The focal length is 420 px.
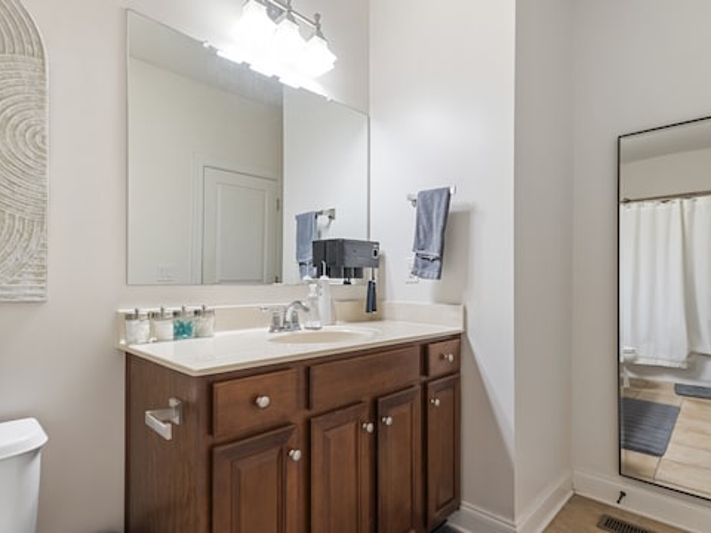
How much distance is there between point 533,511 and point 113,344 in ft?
6.00

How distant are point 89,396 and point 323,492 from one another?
0.79m

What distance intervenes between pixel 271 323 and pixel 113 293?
0.62 metres

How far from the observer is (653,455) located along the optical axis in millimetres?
2030

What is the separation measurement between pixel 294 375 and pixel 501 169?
1.21m

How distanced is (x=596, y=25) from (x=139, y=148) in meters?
2.32

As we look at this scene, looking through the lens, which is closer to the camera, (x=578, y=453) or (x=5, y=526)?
(x=5, y=526)

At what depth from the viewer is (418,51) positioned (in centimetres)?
210

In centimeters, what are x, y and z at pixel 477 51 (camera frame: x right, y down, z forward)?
(53, -95, 188)

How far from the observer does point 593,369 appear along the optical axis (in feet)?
7.28

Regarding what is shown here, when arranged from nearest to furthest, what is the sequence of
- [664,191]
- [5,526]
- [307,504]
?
[5,526] → [307,504] → [664,191]

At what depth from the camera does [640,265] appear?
2.07 meters

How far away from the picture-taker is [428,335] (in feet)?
5.58

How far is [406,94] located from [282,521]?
1.92 metres

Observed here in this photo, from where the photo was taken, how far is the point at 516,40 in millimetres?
1772

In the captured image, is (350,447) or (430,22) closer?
(350,447)

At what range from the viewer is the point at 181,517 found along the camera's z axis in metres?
1.09

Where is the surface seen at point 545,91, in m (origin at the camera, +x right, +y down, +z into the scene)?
(0.88, -0.82, 2.02)

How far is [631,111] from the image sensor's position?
7.00 feet

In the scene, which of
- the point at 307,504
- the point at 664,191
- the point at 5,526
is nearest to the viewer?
the point at 5,526

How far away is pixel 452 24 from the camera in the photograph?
1966 millimetres

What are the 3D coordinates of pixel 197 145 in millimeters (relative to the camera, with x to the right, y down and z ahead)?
(-613, -467, 1603)
